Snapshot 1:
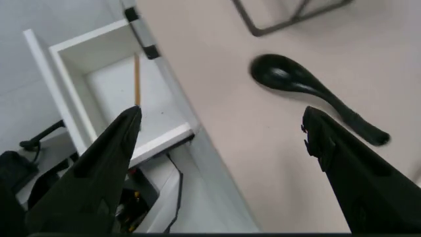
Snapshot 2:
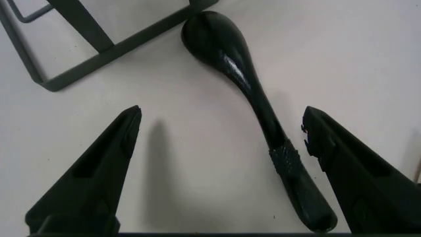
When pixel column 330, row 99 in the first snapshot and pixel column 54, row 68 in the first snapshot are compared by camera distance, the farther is pixel column 54, row 68 in the first snapshot.
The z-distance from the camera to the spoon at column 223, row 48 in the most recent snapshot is 14 cm.
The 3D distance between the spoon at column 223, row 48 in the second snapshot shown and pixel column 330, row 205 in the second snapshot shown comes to 12 cm.
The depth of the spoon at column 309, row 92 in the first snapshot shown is 21 cm.
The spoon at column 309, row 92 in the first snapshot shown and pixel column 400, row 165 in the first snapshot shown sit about 14 cm from each other.
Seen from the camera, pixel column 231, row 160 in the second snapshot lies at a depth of 14 cm.
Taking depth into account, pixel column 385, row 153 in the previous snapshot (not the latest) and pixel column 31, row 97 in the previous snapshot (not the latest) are 129 cm apart.
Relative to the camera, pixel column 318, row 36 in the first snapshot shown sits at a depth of 26 cm.
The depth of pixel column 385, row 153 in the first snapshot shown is 24 cm.
